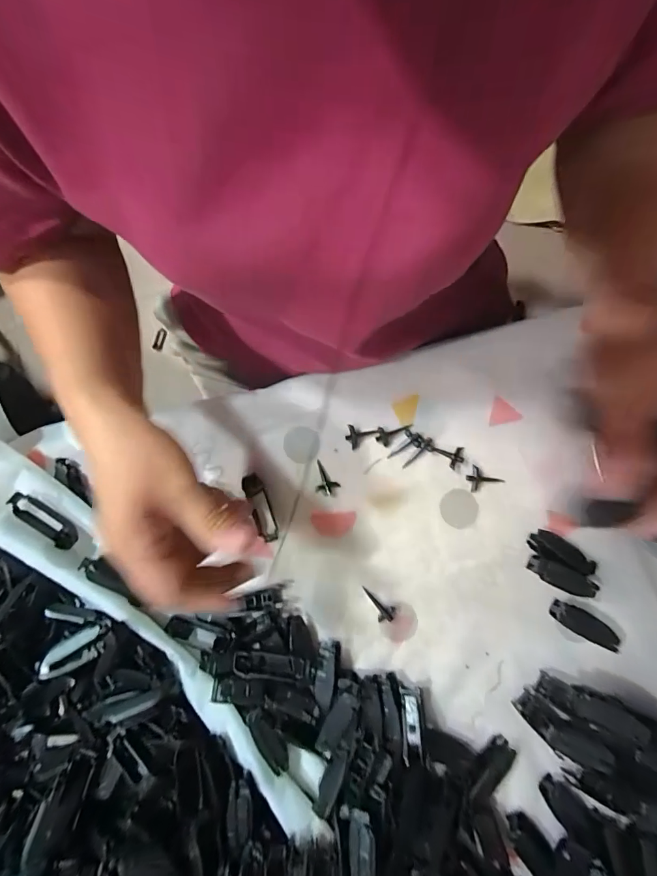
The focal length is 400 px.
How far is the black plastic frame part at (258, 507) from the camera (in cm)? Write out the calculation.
Edges: (249, 473), (272, 542)
True size ≈ 6.0 cm
Apparent size = √((272 − 249)² + (542 − 473)²) = 73 px
Depth = focal length × true size / apparent size = 400 × 6.0 / 73 = 32.9 cm
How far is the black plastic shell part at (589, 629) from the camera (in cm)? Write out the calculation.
Edges: (550, 605), (620, 646)
True size ≈ 6.2 cm
Apparent size = √((620 − 550)² + (646 − 605)²) = 81 px
Depth = focal length × true size / apparent size = 400 × 6.2 / 81 = 30.6 cm
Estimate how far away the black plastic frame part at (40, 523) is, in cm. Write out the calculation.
Edges: (12, 495), (76, 543)
True size ≈ 6.2 cm
Apparent size = √((76 − 12)² + (543 − 495)²) = 80 px
Depth = focal length × true size / apparent size = 400 × 6.2 / 80 = 31.0 cm
